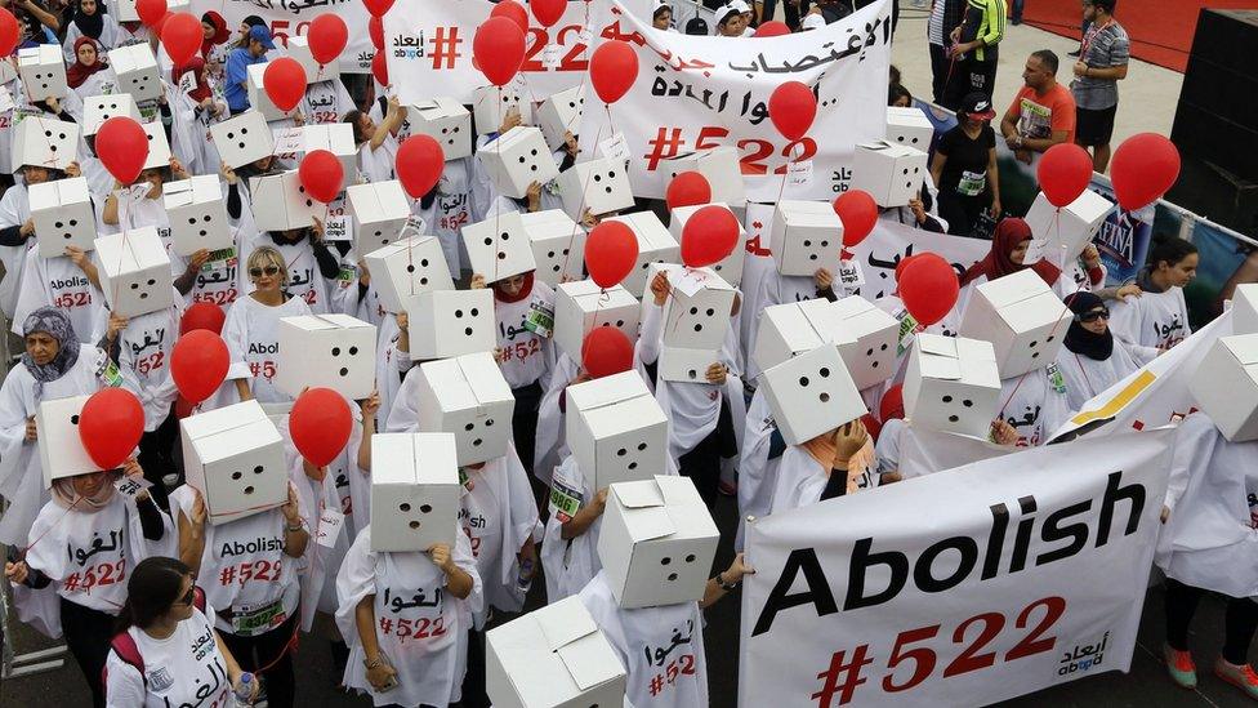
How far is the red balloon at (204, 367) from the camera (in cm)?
531.6
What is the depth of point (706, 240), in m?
6.328
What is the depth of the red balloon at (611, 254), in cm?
604.3
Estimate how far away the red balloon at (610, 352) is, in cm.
571.9
